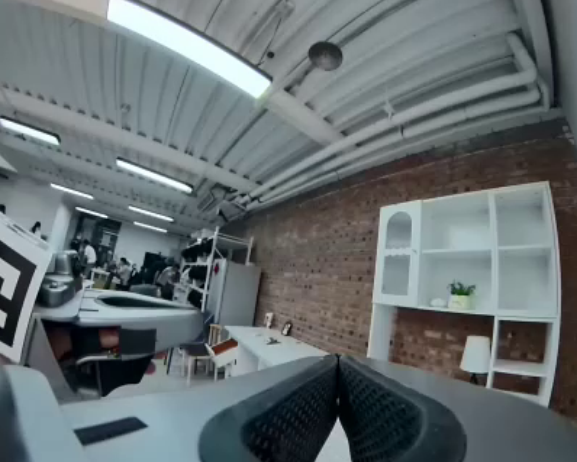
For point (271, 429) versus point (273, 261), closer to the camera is point (271, 429).
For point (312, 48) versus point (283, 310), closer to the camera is point (312, 48).
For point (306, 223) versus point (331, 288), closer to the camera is point (331, 288).
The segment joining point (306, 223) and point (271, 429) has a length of 9 feet.
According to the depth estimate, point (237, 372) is 7 feet from the camera.
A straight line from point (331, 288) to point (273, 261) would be 4 feet long.
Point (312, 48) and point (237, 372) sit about 9 feet from each other.
